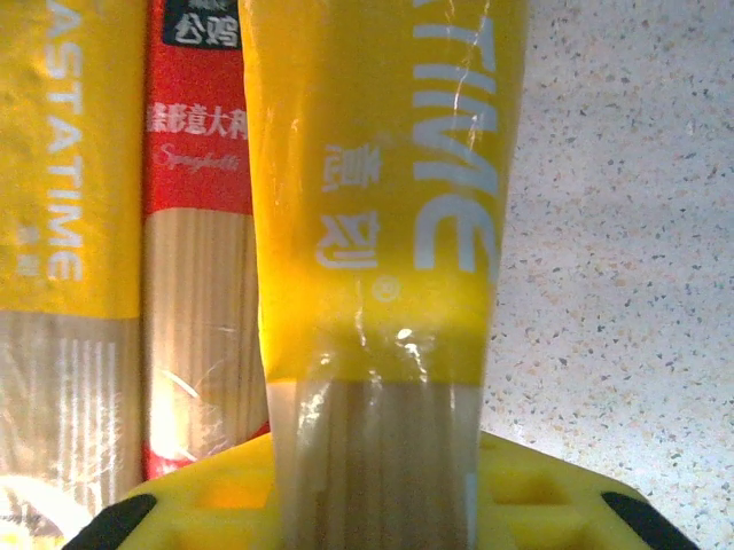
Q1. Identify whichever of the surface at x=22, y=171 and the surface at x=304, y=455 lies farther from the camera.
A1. the surface at x=22, y=171

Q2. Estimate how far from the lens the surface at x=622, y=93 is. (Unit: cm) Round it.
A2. 20 centimetres

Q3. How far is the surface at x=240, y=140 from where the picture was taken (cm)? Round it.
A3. 18 centimetres

